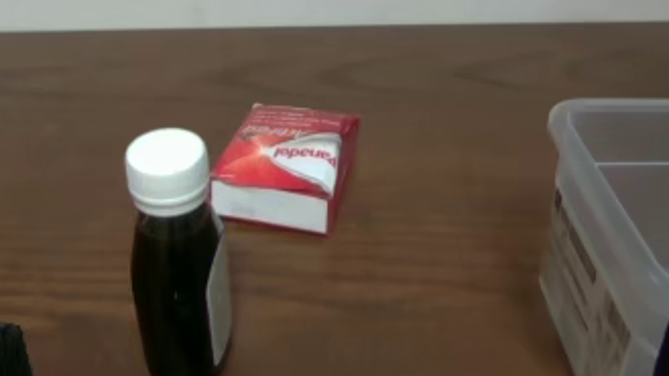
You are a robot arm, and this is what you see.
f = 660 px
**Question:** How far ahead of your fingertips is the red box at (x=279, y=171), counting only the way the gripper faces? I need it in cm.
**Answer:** 24.6cm

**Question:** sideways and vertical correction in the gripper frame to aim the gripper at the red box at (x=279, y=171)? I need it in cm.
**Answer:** Left: 2.8cm, then down: 11.5cm

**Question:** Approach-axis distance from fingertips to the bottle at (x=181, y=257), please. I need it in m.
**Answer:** 0.131m

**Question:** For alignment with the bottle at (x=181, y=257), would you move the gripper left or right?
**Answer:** Left

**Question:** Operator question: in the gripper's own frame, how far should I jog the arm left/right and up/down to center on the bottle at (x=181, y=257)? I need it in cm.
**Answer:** Left: 5.6cm, then down: 8.4cm

